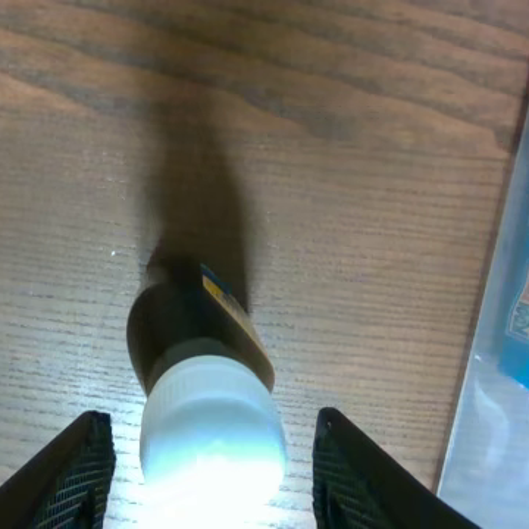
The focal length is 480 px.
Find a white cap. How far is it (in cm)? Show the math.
Location: (212, 425)
Edges: (142, 443), (281, 429)
Size in pixels = √((281 - 142)² + (443 - 429)²) = 140 px
Real size ≈ 2.8 cm
Distance from the camera = focal length × real size / size in pixels = 480 × 2.8 / 140 = 9.6 cm
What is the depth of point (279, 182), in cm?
19.5
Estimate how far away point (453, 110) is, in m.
0.19
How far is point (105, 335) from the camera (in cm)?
20.4
